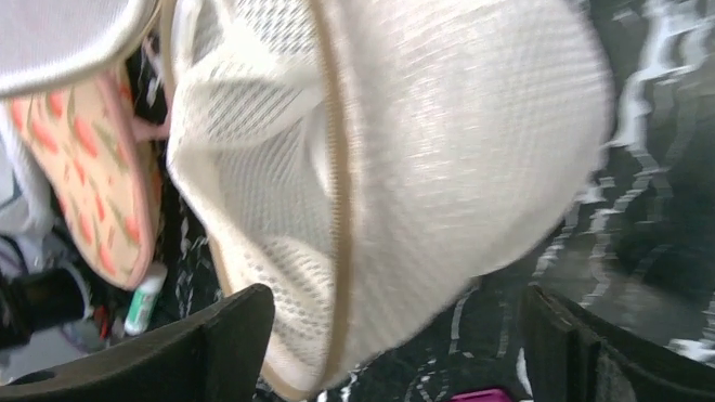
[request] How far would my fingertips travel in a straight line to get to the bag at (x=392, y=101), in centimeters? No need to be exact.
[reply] 6 centimeters
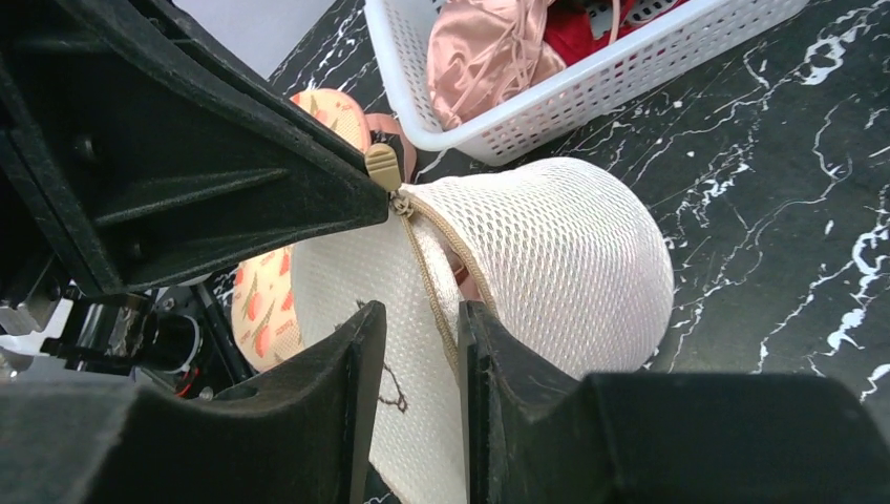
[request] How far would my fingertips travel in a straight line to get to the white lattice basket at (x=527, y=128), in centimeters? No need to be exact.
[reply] 25 centimeters
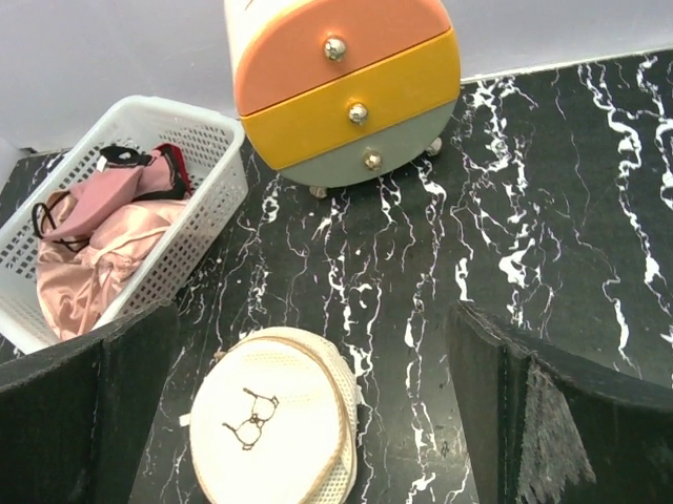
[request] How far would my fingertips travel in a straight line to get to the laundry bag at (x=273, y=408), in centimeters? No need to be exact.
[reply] 32 centimeters
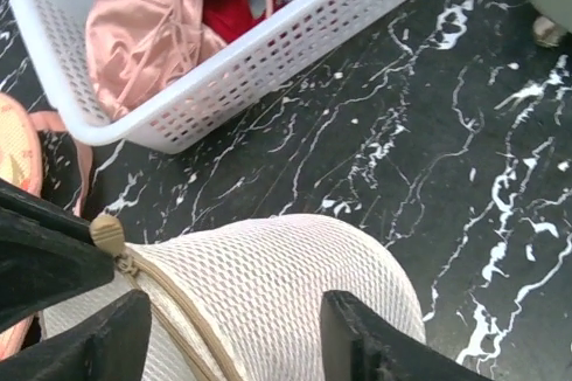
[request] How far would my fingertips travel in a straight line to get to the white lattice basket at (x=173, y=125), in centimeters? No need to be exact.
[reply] 28 centimeters
